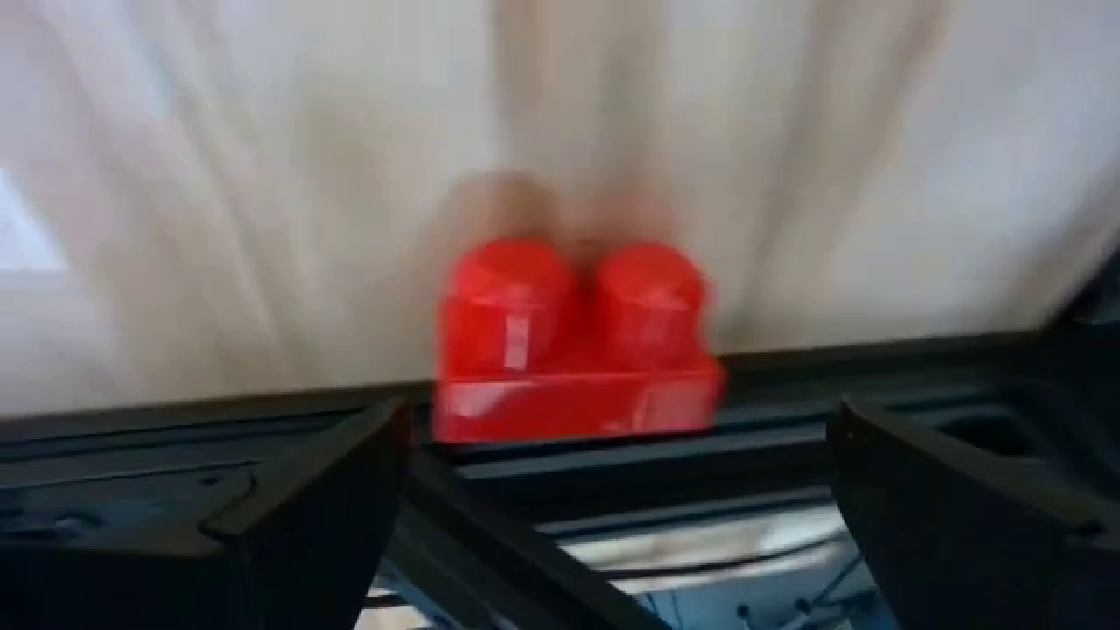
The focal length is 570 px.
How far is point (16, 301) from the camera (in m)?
0.121
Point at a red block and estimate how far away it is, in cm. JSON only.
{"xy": [573, 361], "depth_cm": 12.5}
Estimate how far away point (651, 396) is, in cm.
12.9
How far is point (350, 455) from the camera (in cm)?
8.3
